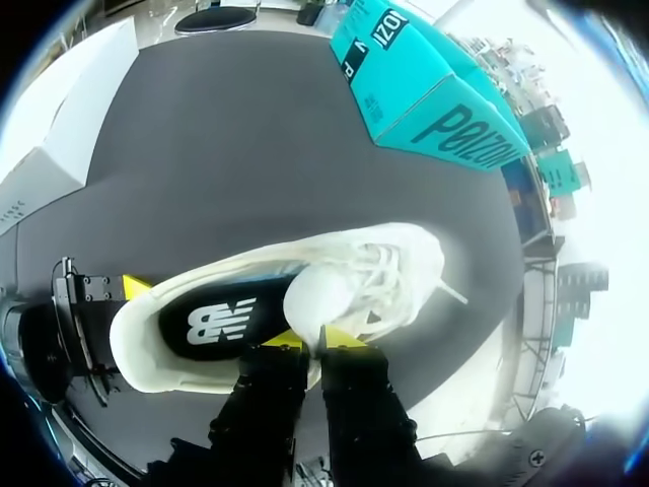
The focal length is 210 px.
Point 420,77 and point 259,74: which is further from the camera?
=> Point 259,74 is further.
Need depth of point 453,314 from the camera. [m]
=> Close to 0.283 m.
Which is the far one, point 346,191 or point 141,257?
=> I think point 346,191.
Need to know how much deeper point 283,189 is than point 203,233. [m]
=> I'd say 0.034 m.
